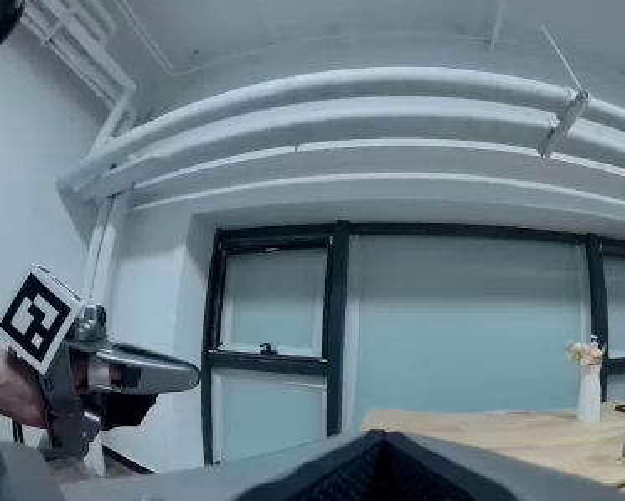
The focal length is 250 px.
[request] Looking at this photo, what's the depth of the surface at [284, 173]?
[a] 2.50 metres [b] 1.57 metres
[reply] [b] 1.57 metres
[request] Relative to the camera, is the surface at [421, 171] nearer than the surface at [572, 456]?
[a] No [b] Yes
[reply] [a] No
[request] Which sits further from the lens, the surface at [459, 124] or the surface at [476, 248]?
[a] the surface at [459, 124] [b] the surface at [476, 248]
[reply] [b] the surface at [476, 248]
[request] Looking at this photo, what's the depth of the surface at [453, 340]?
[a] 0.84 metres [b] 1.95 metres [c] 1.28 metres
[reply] [c] 1.28 metres
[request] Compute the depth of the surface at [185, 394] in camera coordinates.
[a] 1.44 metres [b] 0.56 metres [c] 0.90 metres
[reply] [a] 1.44 metres
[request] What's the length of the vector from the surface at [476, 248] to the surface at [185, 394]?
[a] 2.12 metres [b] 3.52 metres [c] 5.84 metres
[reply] [a] 2.12 metres
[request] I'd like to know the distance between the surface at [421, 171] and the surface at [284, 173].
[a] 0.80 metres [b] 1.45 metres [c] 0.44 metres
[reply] [a] 0.80 metres
